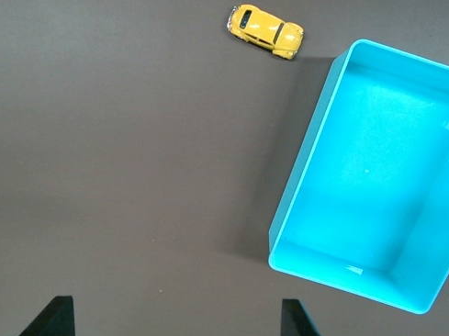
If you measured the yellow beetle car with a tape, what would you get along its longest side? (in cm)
10.9 cm
